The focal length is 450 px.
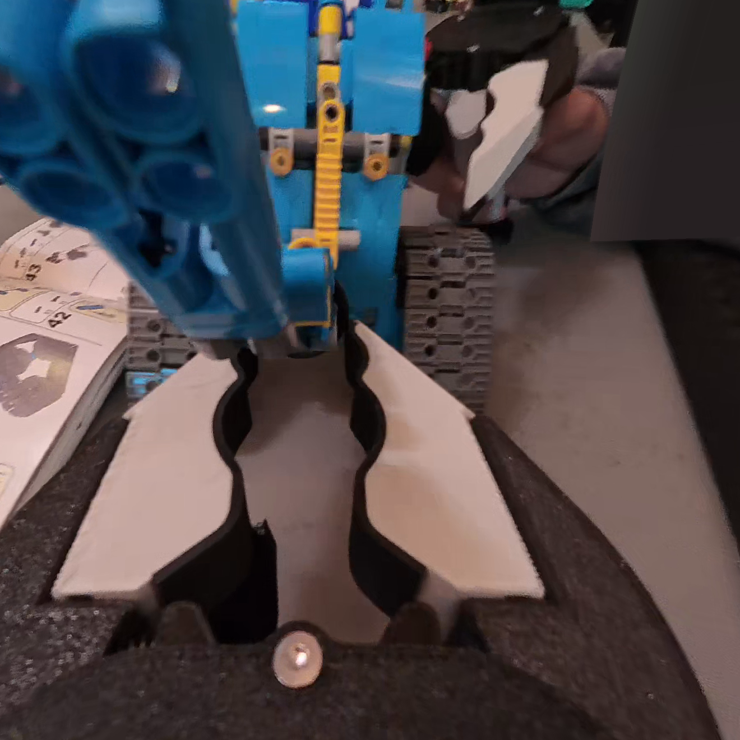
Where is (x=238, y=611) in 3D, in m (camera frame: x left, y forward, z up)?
(0.050, 0.160, -0.088)

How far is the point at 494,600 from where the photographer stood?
0.215 feet

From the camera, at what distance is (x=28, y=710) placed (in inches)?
1.67

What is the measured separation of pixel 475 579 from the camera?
0.221 feet

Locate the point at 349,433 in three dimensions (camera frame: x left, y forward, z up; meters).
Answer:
(0.013, 0.224, -0.031)

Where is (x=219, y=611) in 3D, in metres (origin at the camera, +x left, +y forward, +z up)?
(0.056, 0.158, -0.088)

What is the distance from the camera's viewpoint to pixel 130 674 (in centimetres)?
4.7

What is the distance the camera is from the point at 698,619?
0.640 ft

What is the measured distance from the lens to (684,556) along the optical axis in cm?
21.2

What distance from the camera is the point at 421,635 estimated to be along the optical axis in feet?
0.193

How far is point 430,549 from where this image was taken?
2.76 inches

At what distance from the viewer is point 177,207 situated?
0.049 metres

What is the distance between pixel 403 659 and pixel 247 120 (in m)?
0.062

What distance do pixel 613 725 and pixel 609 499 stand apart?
0.189 m

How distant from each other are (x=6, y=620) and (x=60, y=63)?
0.065 m
